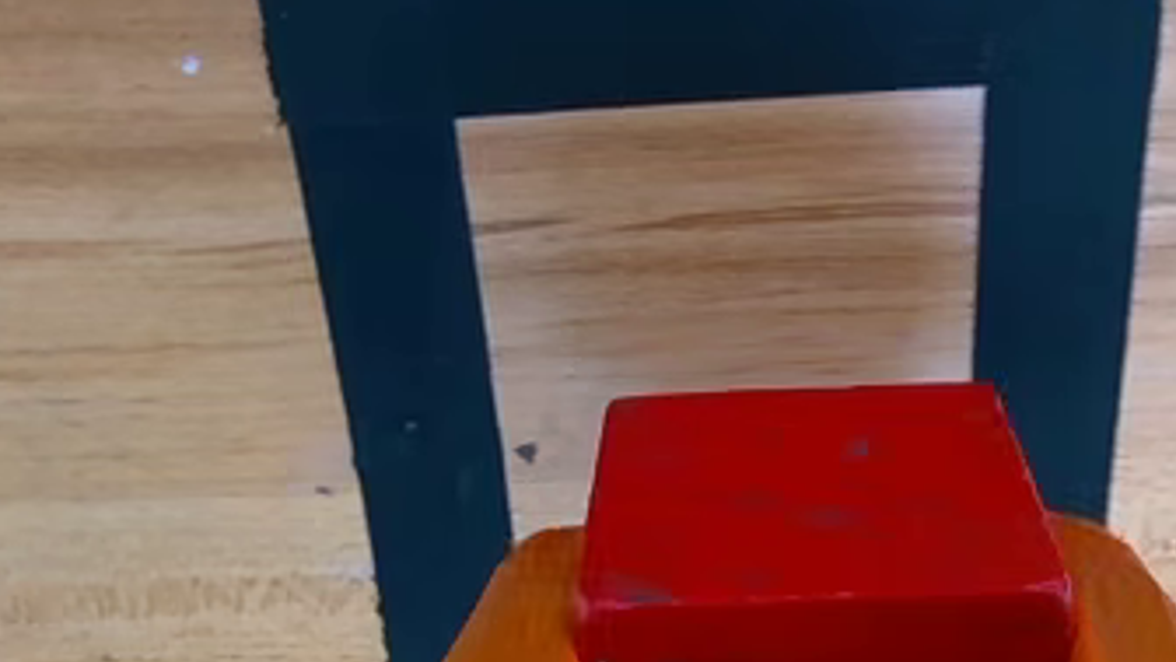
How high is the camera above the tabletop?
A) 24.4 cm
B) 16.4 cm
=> B
